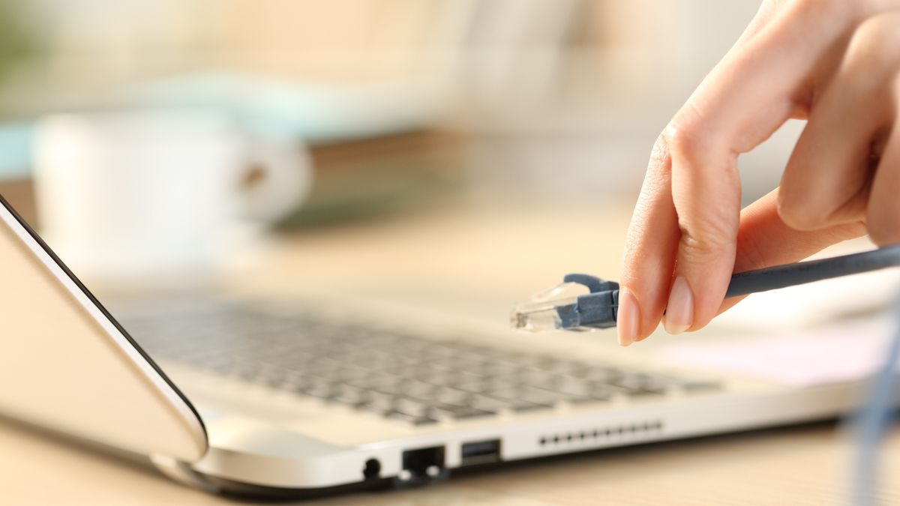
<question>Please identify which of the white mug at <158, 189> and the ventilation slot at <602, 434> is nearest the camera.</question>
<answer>The closer one is the ventilation slot.</answer>
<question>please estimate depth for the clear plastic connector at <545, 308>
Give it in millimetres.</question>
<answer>It's 320 millimetres away.</answer>
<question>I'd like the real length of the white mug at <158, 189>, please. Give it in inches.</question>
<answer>Roughly 4.6 inches.</answer>
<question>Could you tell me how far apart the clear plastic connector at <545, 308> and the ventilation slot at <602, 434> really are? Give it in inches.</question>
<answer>2.1 inches or so.</answer>
